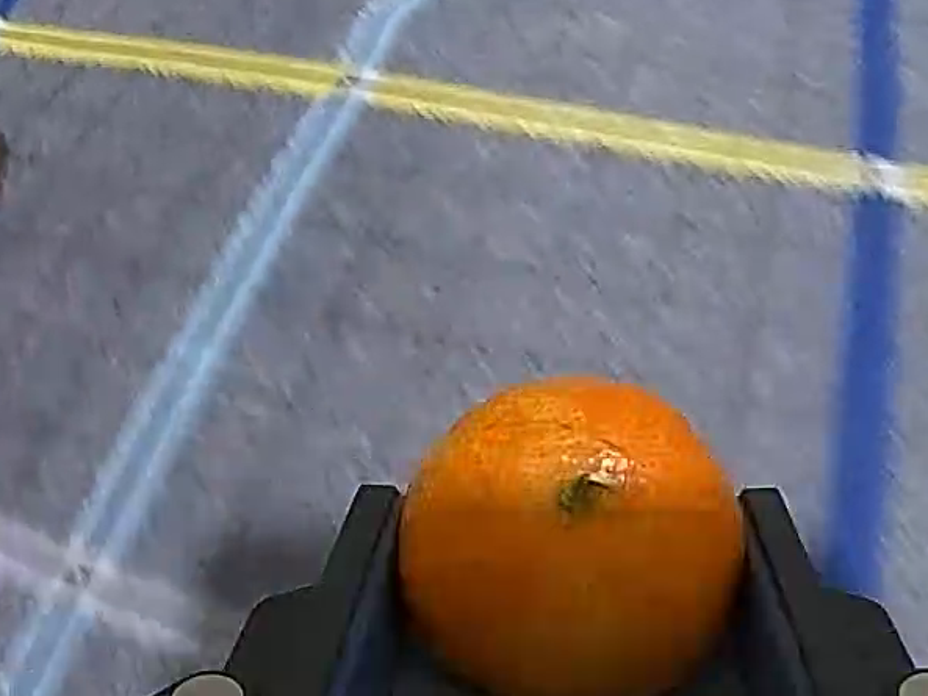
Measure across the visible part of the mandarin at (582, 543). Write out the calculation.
Real size ~ 3.8 cm
Endpoints: (398, 543), (744, 543)
Size in pixels = 744 - 398 = 346 px
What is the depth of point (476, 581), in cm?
9.8
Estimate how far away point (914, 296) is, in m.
0.15
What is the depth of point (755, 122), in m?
0.18
